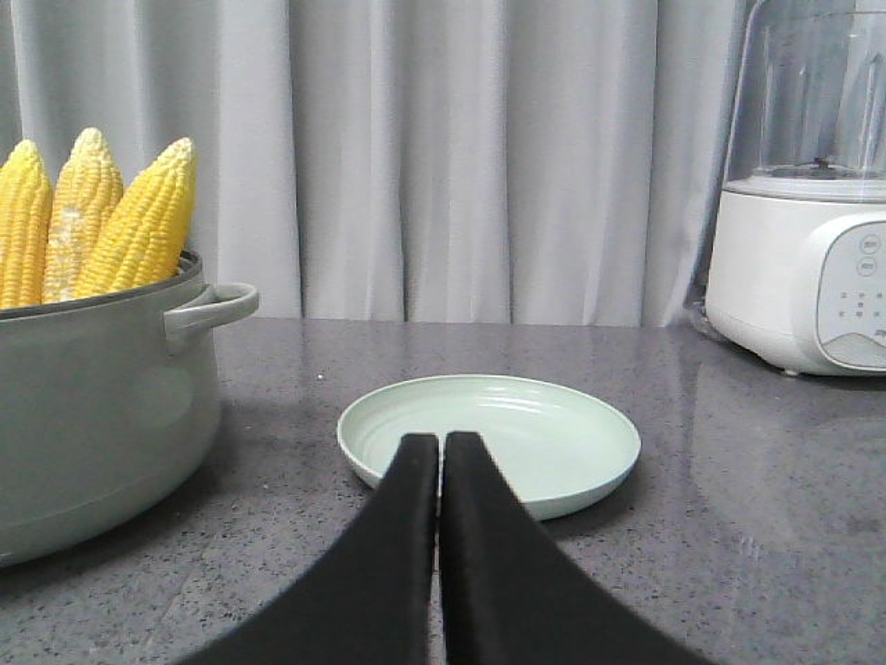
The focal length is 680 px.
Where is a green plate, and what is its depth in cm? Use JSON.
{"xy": [540, 437], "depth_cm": 48.8}
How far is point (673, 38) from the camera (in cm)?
76.2
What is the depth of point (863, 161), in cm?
64.2
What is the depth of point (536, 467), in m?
0.446
